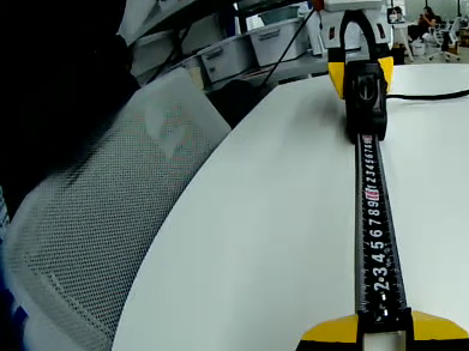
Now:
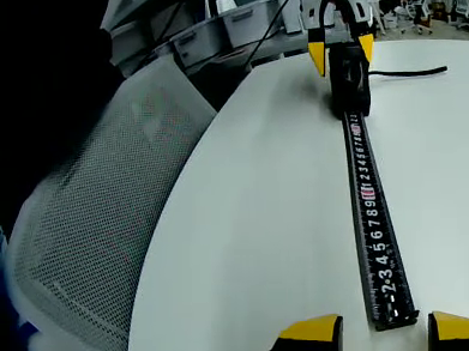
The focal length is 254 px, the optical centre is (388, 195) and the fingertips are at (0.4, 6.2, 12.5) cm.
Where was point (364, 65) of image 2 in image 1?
[381, 84]
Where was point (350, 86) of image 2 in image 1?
[366, 106]
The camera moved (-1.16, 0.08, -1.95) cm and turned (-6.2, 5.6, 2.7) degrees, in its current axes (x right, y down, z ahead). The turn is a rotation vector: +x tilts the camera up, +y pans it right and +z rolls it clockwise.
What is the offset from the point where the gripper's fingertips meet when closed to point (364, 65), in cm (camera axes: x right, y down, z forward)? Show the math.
Same point in image 1: (381, 84)
Lens distortion: too large to triangulate
Estimated depth: about 26.7 cm
Right of the camera: about -2.9 cm
Down from the camera: about -15.2 cm
Offset = (right, down, depth) - fingertips = (-2.9, -15.2, 26.7) - (0.4, 6.2, 12.5) = (-3.3, -21.4, 14.2) cm
Would the fingertips close on that exact spot? no
